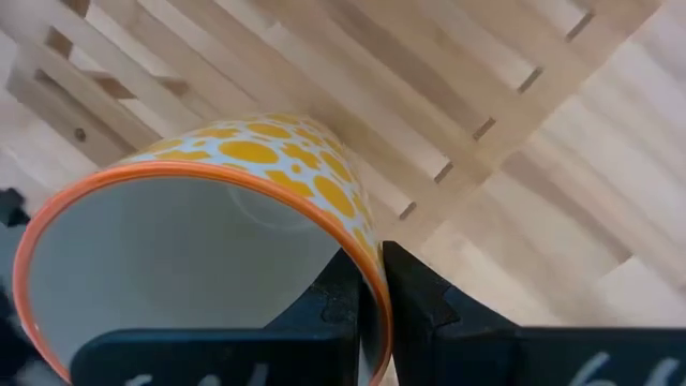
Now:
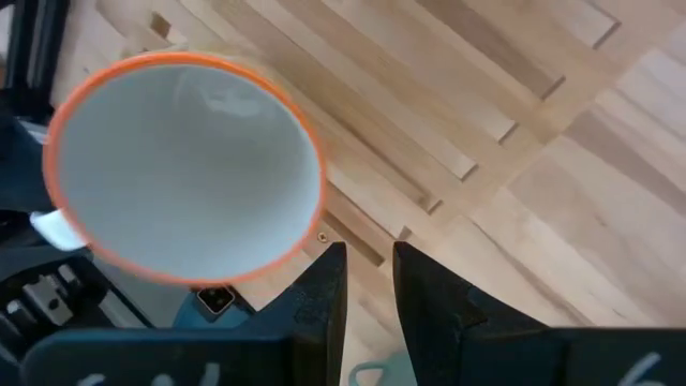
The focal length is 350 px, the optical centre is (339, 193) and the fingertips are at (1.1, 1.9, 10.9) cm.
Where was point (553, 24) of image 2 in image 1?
[482, 67]
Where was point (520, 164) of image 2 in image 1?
[458, 204]
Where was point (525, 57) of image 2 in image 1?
[458, 97]
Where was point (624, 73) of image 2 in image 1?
[547, 117]
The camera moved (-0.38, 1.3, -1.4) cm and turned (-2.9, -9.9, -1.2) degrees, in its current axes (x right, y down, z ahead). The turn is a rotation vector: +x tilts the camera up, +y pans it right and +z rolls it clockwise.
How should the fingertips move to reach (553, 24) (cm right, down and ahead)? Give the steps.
In image 1: (482, 67)
Lens distortion: small, but the shift is too small to rely on once the turn is undone
Estimated depth ~ 15.5 cm
Right of the camera ~ 9.6 cm
Down from the camera ~ -7.6 cm
Offset = (right, down, depth) - fingertips = (9.6, -7.6, 15.5) - (1.1, 1.9, 10.9) = (8.5, -9.5, 4.6) cm
Would closing now pinch that exact spot? no
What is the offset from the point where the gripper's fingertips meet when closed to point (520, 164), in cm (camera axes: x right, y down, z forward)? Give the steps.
In image 1: (458, 204)
Lens distortion: small
Without the rotation = (458, 204) rotated by (2.9, 9.9, 1.2) degrees = (530, 190)
Parallax in y = 190 - 164 = 26 px
Pixels from centre = 190 - 193 = -3 px
Depth = (focal length * move down - pixels from centre * move ahead) / parallax = (350 * 1.3 - (-3) * (-1.4)) / 26 = (455 - 4.2) / 26 = 450.8 / 26 = 17.3 cm
Right of the camera = (x - centre x) * depth / focal length = (520 - 339) * 17.3 / 350 = 8.9 cm
Down from the camera = (y - centre y) * depth / focal length = (164 - 193) * 17.3 / 350 = -1.4 cm
Offset = (right, down, depth) - fingertips = (8.9, -1.4, 17.3) - (1.1, 1.9, 10.9) = (7.8, -3.3, 6.4) cm
Would closing now pinch that exact spot? no
